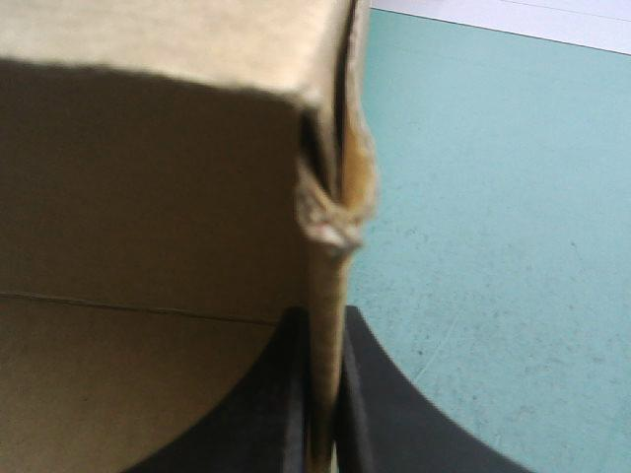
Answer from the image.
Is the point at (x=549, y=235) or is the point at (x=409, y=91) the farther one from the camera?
point at (x=409, y=91)
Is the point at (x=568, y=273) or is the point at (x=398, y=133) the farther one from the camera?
point at (x=398, y=133)
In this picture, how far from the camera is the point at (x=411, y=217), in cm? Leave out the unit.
29.8
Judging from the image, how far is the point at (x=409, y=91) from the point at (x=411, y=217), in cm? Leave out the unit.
12.5
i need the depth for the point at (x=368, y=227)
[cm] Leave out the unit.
29.3
